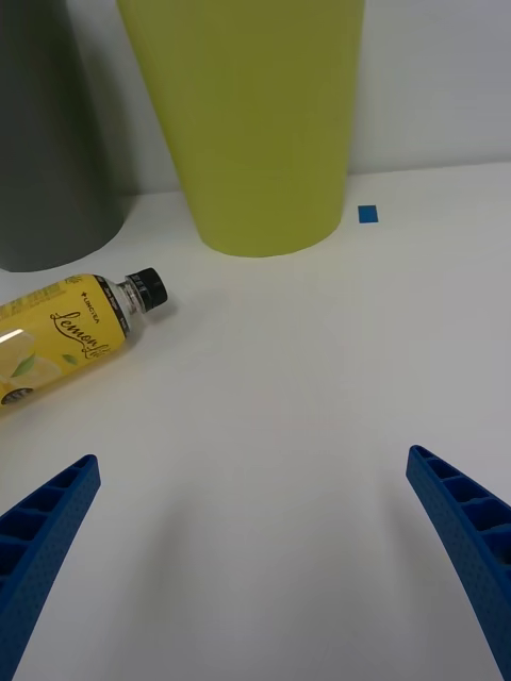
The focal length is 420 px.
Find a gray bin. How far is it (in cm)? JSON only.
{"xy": [50, 138], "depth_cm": 38.0}
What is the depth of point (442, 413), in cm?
25.3
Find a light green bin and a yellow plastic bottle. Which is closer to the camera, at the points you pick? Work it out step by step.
Light green bin: at (252, 118), depth ≈ 31.3 cm
Yellow plastic bottle: at (66, 333), depth ≈ 28.3 cm
Compare the depths: 28.3 < 31.3
Closer: yellow plastic bottle
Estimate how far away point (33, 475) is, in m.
0.258
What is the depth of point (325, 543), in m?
0.207
